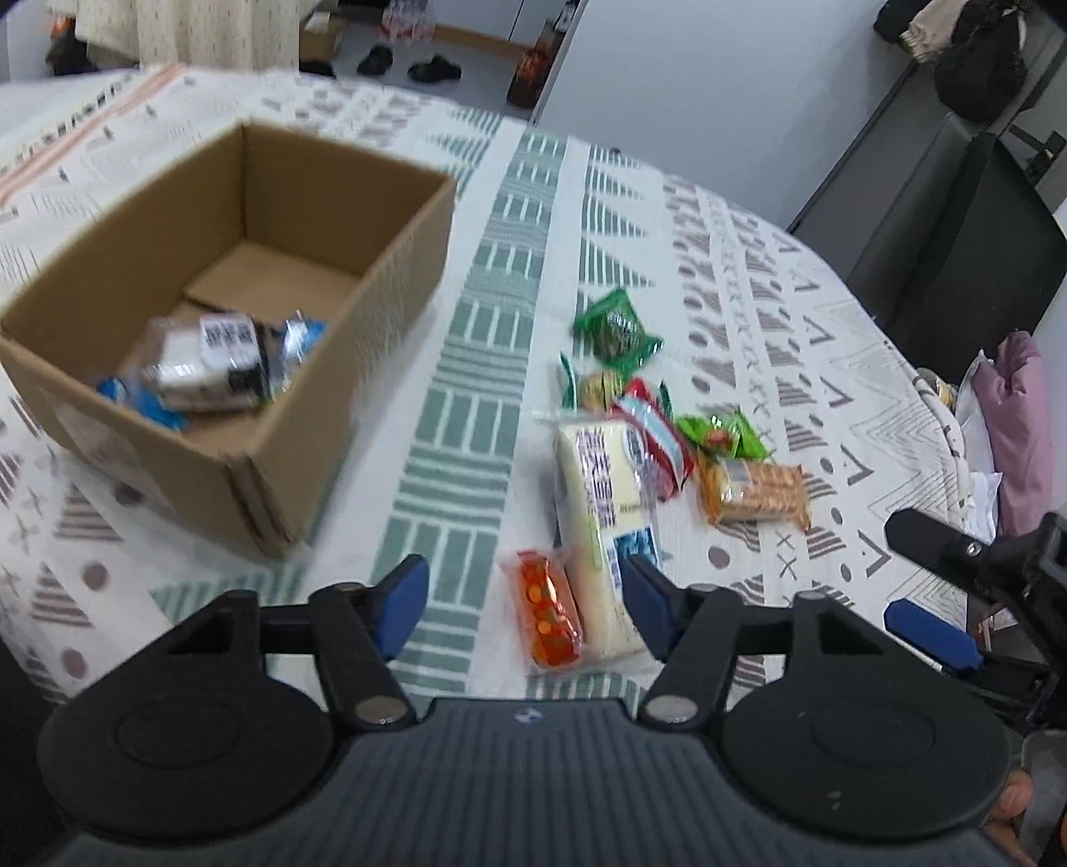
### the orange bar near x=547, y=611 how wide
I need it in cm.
Around 2.7 cm, I'd say.

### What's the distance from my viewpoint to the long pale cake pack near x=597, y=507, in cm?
Approximately 22.4 cm.

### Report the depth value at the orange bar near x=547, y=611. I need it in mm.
It's 212 mm away.

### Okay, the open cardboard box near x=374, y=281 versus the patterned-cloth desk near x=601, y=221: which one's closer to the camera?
the open cardboard box

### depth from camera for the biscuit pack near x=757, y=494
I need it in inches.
Maybe 11.3 in.

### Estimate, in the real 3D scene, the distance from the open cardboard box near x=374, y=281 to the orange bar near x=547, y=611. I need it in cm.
approx 15.6 cm

